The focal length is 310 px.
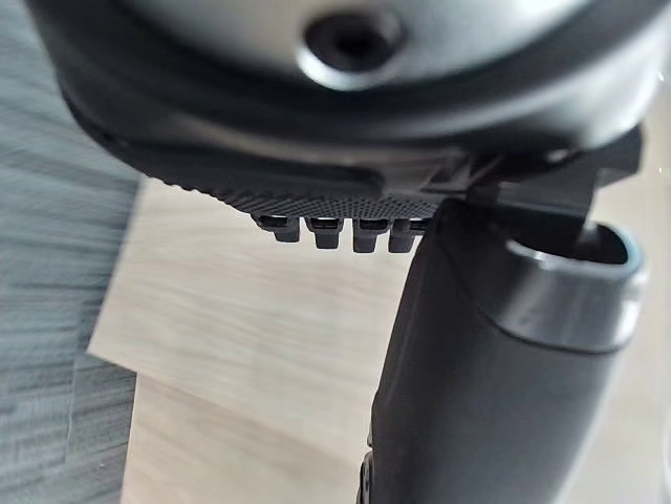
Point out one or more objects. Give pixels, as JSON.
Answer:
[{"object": "wooden door panel", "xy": [242, 316]}]

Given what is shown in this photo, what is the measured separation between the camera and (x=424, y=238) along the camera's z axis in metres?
0.06

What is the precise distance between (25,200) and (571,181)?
2.446 feet

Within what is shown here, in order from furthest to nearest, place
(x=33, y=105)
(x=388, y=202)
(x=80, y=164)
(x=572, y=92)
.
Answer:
(x=80, y=164)
(x=33, y=105)
(x=388, y=202)
(x=572, y=92)

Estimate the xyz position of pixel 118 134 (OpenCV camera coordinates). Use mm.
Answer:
(-39, -22, 53)

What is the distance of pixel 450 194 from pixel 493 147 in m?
0.01

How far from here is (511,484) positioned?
50 mm

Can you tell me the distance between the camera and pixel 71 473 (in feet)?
1.96

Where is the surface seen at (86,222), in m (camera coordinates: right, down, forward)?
(-0.496, -0.087, 0.593)

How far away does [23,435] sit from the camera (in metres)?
0.53

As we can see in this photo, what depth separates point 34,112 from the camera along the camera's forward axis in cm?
51.3

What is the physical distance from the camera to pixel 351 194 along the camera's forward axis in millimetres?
60

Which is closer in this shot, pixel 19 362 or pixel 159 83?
pixel 159 83

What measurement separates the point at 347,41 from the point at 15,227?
2.354 feet

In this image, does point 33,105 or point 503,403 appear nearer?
point 503,403

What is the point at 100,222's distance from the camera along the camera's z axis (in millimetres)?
609

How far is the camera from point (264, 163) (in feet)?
0.18

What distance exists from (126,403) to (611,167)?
0.86m
